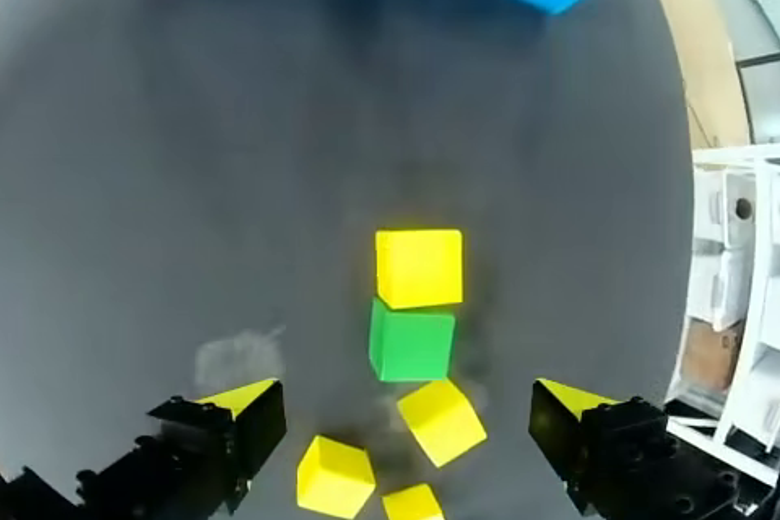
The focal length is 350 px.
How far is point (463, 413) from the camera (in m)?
0.141
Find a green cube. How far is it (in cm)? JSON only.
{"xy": [411, 338], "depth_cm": 13.3}
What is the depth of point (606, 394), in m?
0.207
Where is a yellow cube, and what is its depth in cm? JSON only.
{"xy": [418, 268], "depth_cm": 12.9}
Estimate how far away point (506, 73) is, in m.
0.160
